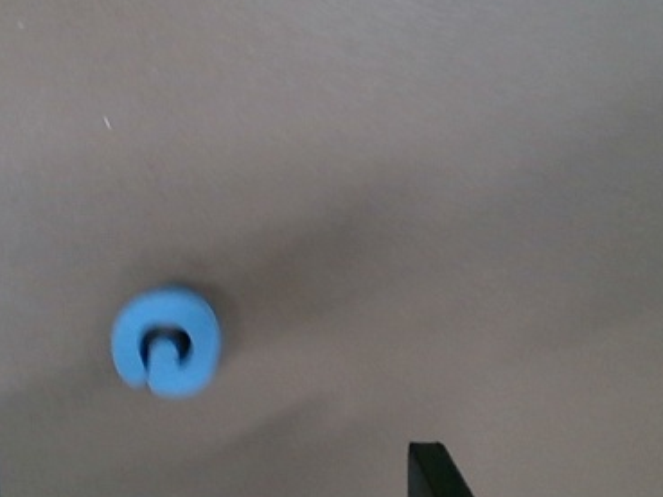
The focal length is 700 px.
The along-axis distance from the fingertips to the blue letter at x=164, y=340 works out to 4 centimeters.
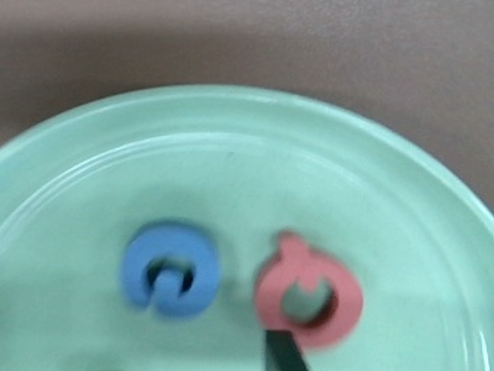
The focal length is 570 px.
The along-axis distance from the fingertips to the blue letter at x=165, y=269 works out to 2 centimeters.
